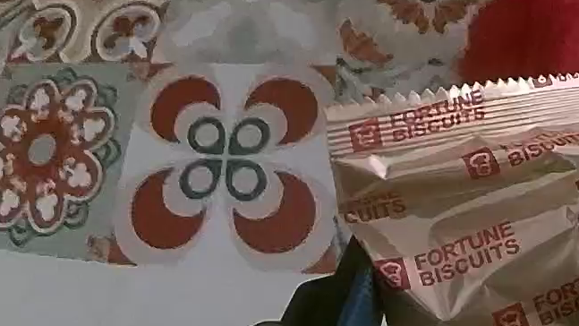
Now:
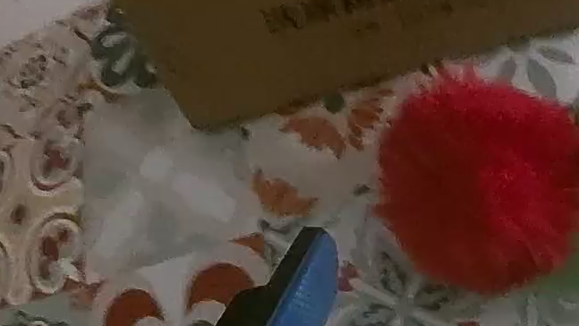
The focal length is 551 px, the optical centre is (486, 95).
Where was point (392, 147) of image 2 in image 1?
[494, 11]
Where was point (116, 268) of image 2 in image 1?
[186, 57]
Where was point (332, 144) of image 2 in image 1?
[418, 22]
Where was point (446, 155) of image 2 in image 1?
[540, 22]
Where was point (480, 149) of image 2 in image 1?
[568, 25]
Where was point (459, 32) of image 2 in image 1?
out of view
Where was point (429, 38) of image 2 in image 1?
out of view
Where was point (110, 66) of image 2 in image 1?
out of view
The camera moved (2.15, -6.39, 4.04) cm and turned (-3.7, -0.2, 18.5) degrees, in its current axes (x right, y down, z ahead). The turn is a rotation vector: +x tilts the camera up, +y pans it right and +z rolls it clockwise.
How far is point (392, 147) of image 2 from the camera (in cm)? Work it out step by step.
In image 1: (494, 11)
Lens distortion: small
Corrected for the turn = (494, 11) rotated by (3.7, 0.2, -18.5) degrees = (463, -24)
Parallax in y = -24 − 147 = -171 px
Pixels from centre = -24 − 95 = -119 px
Depth = (focal length × move down − pixels from centre × move ahead) / parallax = (551 × (-6.39) − (-119) × 4.04) / (-171) = (-3520.89 − (-480.76)) / (-171) = -3040.13 / (-171) = 17.8 cm
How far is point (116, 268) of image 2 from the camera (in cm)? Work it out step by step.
In image 1: (186, 57)
Lens distortion: too large to triangulate
Estimated depth ≈ 19.6 cm
